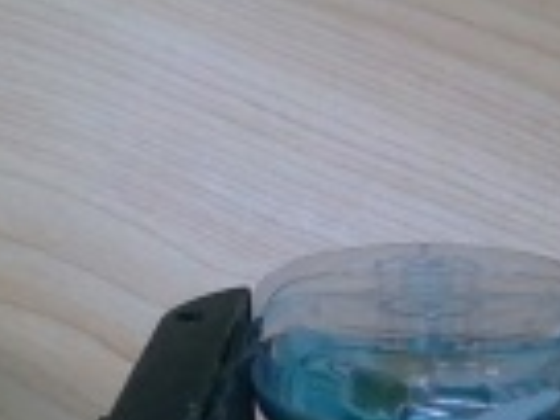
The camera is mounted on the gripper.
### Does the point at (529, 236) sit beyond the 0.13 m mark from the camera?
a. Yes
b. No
a.

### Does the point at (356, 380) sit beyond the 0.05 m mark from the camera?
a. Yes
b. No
a.

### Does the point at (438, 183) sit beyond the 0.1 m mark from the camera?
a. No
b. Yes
b.

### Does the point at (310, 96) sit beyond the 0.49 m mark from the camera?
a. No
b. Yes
a.

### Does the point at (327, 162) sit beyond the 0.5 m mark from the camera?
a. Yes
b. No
b.

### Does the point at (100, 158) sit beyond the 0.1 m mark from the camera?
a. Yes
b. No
a.

